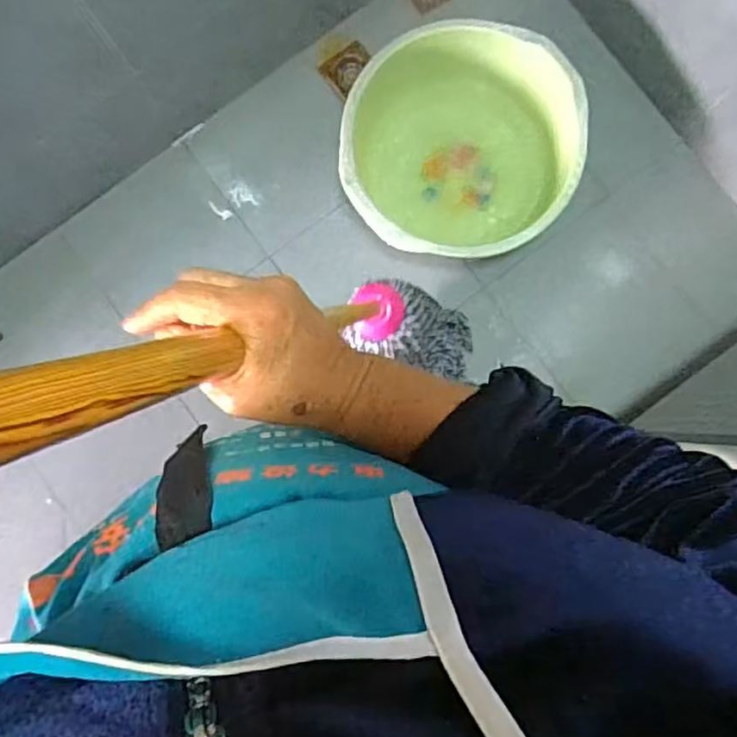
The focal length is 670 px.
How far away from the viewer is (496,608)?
0.174 m

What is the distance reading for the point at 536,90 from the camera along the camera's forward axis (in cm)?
115.4

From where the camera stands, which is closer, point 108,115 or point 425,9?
point 108,115

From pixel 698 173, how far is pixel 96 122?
1078mm

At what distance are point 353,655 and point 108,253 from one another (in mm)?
1359

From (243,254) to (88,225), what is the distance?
317 mm

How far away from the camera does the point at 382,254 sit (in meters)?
1.262

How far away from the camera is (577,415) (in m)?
0.364

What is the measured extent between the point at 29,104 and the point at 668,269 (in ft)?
3.730

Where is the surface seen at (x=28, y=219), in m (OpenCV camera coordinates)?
(-0.621, -0.272, 1.222)

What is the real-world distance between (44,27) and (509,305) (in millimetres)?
868

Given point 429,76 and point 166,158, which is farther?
point 166,158

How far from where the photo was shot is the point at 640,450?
33.2 centimetres

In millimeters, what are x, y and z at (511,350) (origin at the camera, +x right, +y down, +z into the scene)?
(274, -34, 1280)

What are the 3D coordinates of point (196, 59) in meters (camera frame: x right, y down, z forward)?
(-0.295, -0.531, 1.155)

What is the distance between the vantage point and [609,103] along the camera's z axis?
121.6cm

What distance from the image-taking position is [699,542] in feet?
0.905

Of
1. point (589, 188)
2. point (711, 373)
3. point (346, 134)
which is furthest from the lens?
point (589, 188)

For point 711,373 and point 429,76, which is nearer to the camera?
point 711,373

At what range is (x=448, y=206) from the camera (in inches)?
50.02

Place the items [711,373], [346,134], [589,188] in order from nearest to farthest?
[711,373] < [346,134] < [589,188]

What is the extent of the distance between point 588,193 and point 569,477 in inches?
41.36

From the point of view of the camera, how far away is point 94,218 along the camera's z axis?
1.314 m
